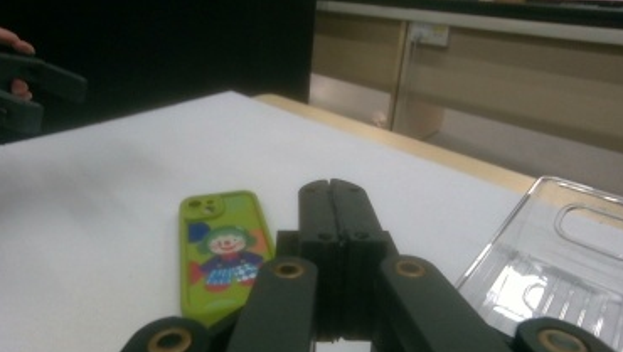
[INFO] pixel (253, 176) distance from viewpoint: 43 cm.
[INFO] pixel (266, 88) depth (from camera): 164 cm.
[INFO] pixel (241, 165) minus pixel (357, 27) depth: -139 cm.
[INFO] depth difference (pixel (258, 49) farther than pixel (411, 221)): 120 cm.
